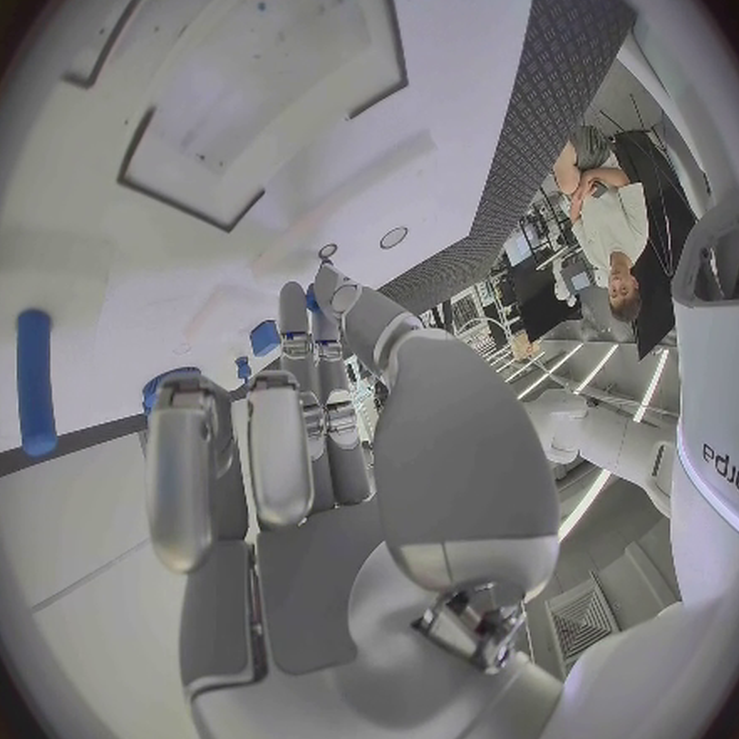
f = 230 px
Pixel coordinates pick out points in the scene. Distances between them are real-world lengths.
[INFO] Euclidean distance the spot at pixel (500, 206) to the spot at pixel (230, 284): 24.8 centimeters
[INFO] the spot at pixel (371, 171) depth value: 8.8 centimeters
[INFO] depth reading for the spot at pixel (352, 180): 8.9 centimeters
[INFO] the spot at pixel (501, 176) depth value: 13.9 centimeters
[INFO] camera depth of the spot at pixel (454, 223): 17.8 centimeters
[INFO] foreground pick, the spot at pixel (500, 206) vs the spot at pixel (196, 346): The spot at pixel (196, 346)
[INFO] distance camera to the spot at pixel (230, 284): 11.1 centimeters
